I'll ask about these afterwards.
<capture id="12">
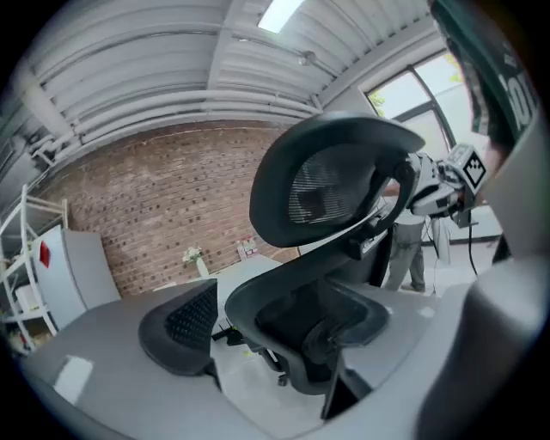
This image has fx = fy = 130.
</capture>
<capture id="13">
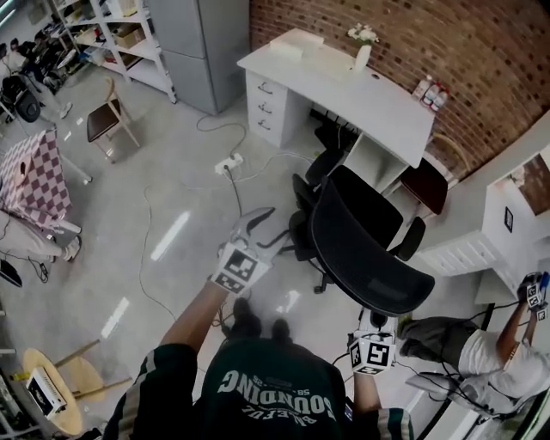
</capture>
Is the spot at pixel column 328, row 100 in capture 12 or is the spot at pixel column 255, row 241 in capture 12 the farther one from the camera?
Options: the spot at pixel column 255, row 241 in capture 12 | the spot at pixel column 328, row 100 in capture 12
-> the spot at pixel column 328, row 100 in capture 12
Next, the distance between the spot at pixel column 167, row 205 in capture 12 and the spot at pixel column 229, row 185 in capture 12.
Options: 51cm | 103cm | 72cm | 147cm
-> 72cm
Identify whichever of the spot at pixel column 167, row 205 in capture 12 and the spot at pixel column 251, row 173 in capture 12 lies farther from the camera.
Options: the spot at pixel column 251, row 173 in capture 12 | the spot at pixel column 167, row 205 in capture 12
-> the spot at pixel column 251, row 173 in capture 12
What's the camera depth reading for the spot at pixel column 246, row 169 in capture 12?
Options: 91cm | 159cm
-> 159cm
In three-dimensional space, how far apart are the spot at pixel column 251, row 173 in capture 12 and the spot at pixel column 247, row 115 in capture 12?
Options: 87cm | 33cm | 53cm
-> 87cm
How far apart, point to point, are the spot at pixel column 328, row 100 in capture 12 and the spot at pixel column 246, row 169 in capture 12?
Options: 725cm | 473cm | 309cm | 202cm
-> 202cm
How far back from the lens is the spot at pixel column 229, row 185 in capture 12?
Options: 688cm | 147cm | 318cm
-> 147cm
